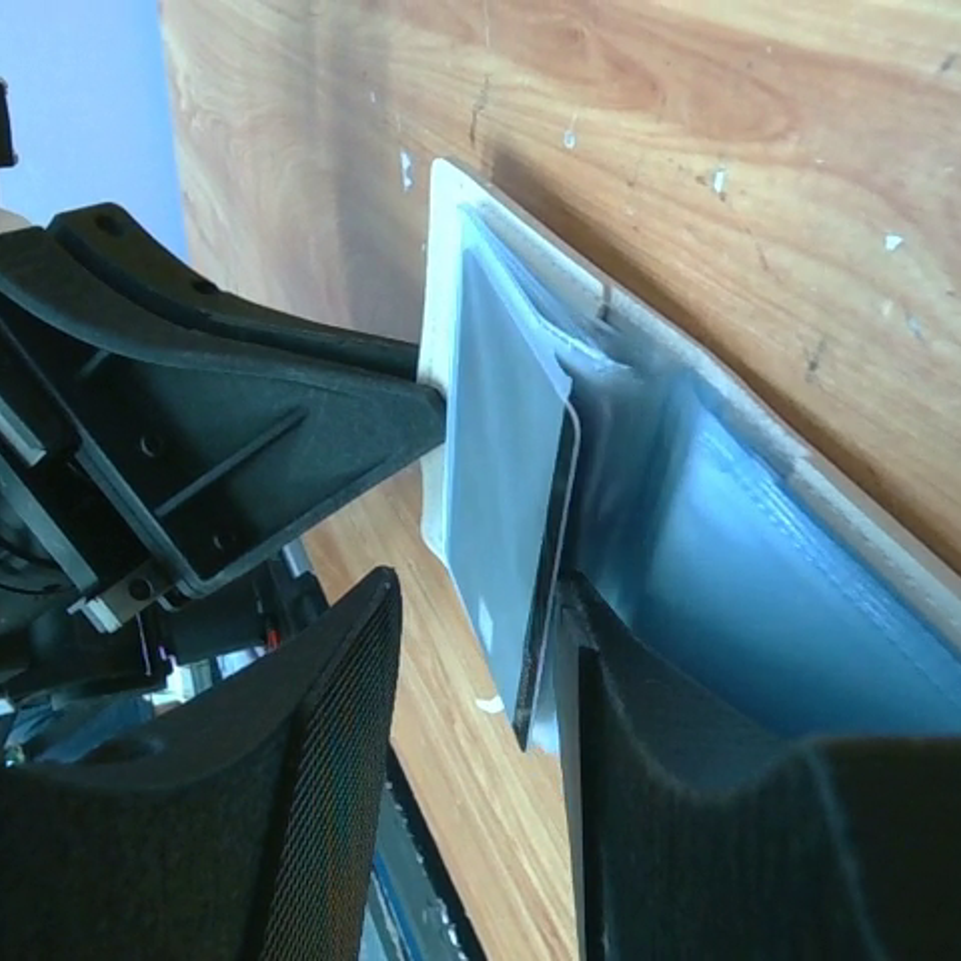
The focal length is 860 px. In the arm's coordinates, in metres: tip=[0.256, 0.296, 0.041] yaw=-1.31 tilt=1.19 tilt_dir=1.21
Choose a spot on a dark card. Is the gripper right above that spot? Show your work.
Dark card: pixel (547, 567)
Going straight down, the gripper lands at: (525, 578)
Gap right in the image ≈ 0.009 m
Gap up in the image ≈ 0.005 m
Image right, in the arm's axes = (cos(yaw), sin(yaw)) = (cos(-1.31), sin(-1.31)) = (0.258, -0.966)
Image up, in the arm's axes = (-sin(yaw), cos(yaw)) = (0.966, 0.258)
Move = gap right × image right + gap up × image up = 0.009 × (0.258, -0.966) + 0.005 × (0.966, 0.258) = (0.007, -0.007) m
Target = tip + move = (0.256, 0.296) + (0.007, -0.007) = (0.263, 0.289) m
Length of the move = √(0.007² + (-0.007)²) = 0.010 m
Lined up (within 0.02 m)? 0.010 < 0.02, so yes
